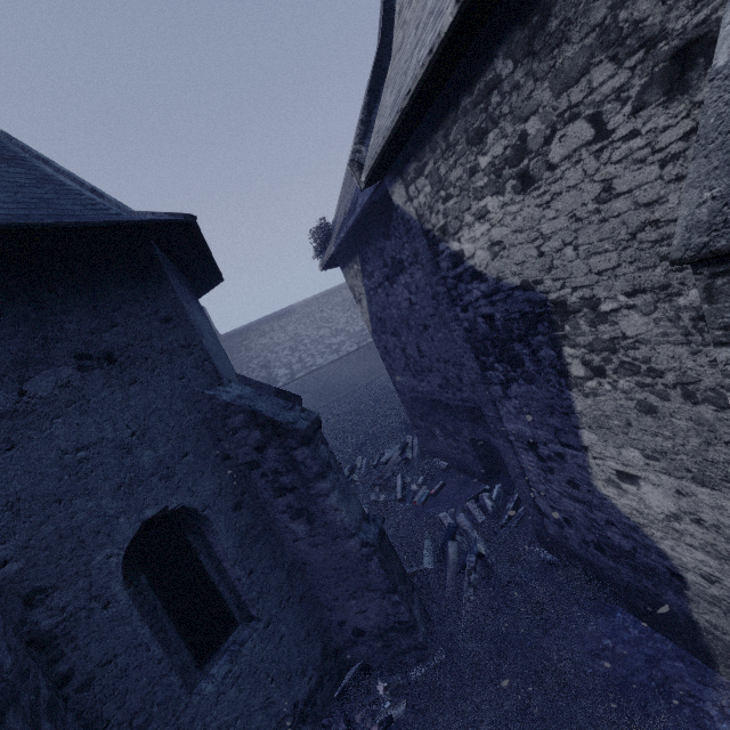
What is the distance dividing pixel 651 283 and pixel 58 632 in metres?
5.87

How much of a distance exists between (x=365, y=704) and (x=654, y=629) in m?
3.88

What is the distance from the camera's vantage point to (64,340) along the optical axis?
3.96 m

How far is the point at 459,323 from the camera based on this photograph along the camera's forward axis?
5.51m

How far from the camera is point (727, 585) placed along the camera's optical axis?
11.1 ft

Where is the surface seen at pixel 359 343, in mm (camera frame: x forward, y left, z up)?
(31547, 444, 1824)

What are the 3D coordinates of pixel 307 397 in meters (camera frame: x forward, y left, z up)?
(30.27, 4.78, -2.70)

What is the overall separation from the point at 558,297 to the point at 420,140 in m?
2.53

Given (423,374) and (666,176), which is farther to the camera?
(423,374)

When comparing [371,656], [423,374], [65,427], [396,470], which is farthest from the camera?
[396,470]

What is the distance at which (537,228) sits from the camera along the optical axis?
3.48 metres

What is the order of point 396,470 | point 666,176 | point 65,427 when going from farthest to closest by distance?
1. point 396,470
2. point 65,427
3. point 666,176

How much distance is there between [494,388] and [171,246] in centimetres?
537

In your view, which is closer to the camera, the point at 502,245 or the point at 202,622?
the point at 502,245

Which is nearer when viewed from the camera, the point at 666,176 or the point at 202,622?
the point at 666,176

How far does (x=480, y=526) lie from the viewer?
7.42 meters

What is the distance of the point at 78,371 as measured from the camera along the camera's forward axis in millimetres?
3980

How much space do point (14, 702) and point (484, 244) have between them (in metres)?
5.66

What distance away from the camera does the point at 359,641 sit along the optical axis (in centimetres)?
544

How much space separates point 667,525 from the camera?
3688 mm

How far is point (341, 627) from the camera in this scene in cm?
544

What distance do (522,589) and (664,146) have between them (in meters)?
6.03

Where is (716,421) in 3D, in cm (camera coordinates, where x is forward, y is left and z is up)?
(281, -271, -44)
